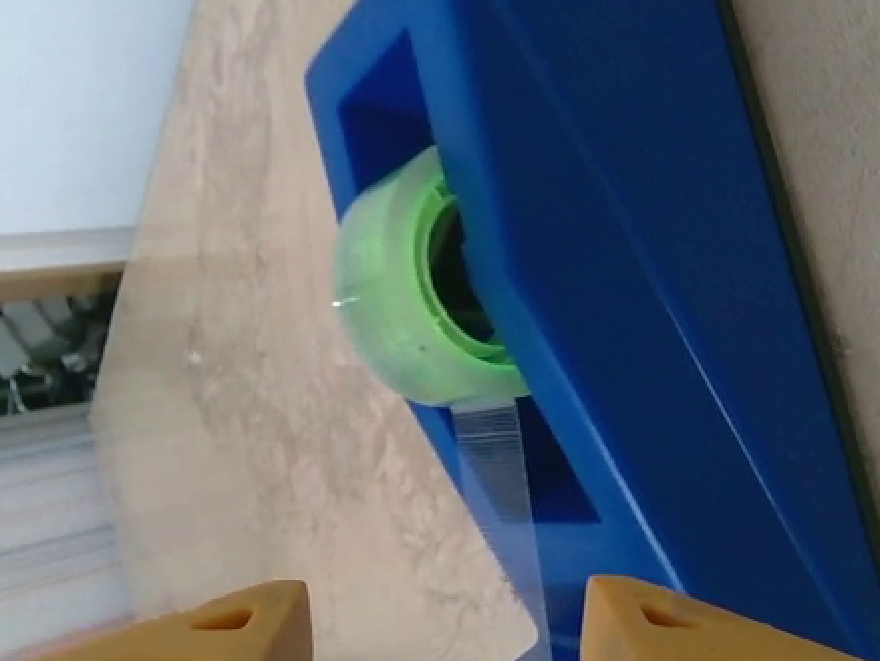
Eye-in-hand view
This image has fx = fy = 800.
From which side of the photo should a sideways-moving cover start so that the green roll stays visible longer than the blue tape dispenser, right or left?
right
If the green roll were shoved sideways into the blue tape dispenser, which side of the green roll would take the hit, right or left, as the camera sees it?
right
